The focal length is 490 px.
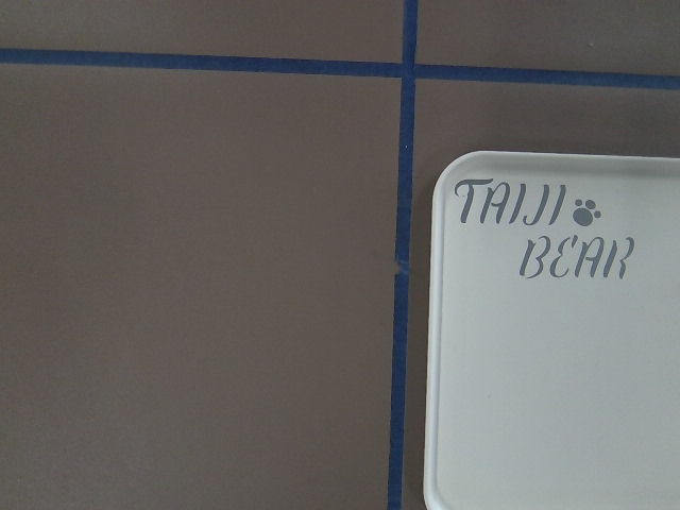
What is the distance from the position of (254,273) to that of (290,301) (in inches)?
1.25

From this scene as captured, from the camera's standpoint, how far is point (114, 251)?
34.1 cm

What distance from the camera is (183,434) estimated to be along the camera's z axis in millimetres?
347

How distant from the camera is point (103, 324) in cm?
34.3

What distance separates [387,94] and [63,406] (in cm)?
31.3

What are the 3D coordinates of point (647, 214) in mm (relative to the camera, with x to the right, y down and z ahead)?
(218, -31, 349)

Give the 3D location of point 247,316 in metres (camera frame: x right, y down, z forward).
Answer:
(-0.065, 0.041, 0.345)

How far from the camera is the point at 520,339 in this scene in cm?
34.9

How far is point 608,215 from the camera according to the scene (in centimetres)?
34.8

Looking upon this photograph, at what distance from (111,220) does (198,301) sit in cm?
8.1

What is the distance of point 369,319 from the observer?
34.7cm

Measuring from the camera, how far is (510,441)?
1.149 ft

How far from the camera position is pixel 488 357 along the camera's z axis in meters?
0.348

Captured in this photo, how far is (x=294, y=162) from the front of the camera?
343mm

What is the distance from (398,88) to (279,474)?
283 mm

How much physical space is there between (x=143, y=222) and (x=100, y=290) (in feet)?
0.184

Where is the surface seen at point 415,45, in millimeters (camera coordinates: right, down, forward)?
(52, -147, 343)

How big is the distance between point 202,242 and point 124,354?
9.5cm
